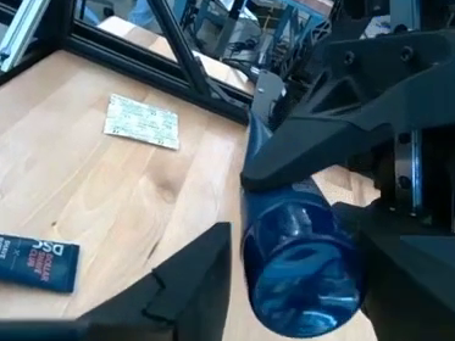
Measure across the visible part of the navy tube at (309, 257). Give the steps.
Physical size ≈ 2.6 cm
Opposite edges: (245, 270), (355, 249)
Apparent size = √((355 - 245)² + (270 - 249)²) = 112 px
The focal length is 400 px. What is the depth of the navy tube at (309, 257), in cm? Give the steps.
Depth = focal length × physical size / apparent size = 400 × 2.6 / 112 = 9.3 cm
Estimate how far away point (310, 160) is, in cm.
11.9
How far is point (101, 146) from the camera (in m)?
0.444
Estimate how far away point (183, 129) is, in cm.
53.4
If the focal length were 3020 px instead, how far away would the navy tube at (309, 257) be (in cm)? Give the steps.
Depth = focal length × physical size / apparent size = 3020 × 2.6 / 112 = 70.1 cm
